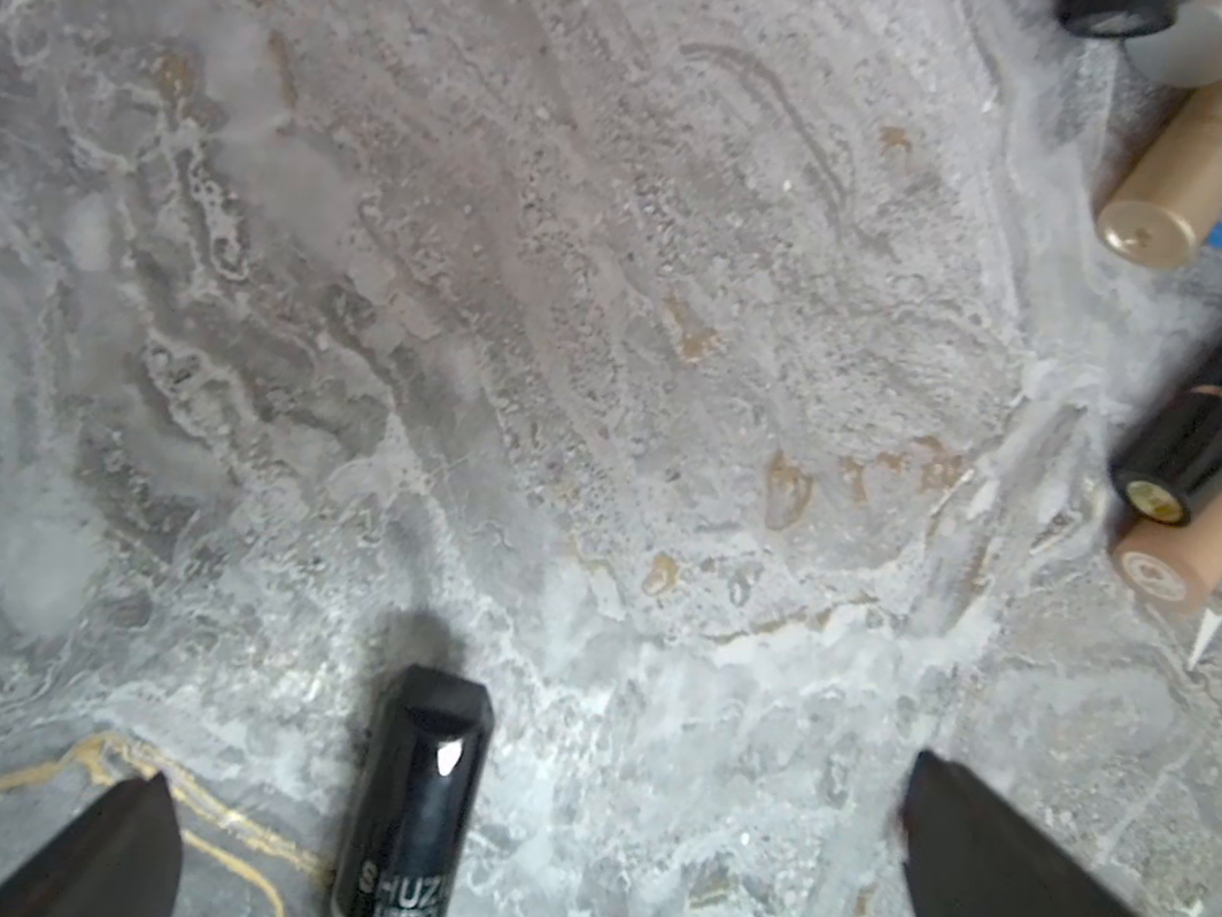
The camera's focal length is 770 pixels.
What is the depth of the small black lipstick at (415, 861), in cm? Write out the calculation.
Real span ≈ 1.9 cm
Endpoints: (345, 844), (455, 872)
Apparent span = √((455 − 345)² + (872 − 844)²) = 114 px
Distance from the camera = focal length × real span / apparent span = 770 × 1.9 / 114 = 12.8 cm
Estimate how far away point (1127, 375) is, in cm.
20.0
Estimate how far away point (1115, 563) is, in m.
0.206
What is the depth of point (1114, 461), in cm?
20.2
